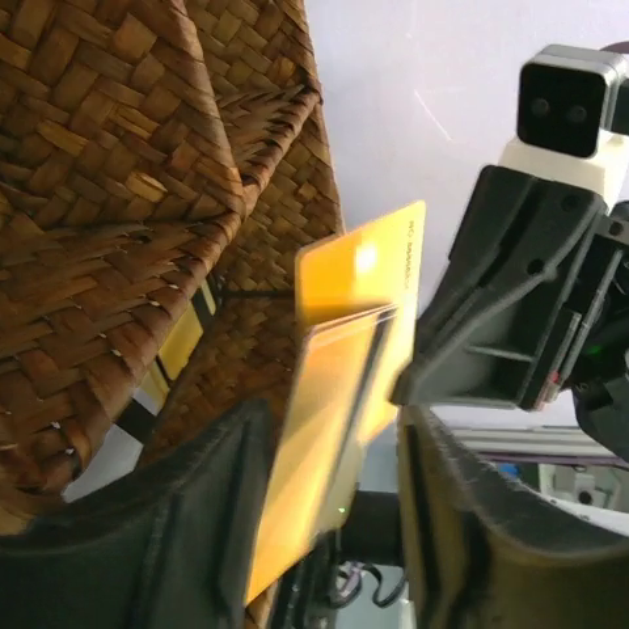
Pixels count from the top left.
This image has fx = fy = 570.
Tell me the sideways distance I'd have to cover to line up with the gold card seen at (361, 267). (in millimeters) 8 mm right.
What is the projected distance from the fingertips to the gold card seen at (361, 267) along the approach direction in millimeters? 35 mm.
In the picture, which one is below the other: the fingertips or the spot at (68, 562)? The spot at (68, 562).
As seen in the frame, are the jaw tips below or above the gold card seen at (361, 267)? Below.
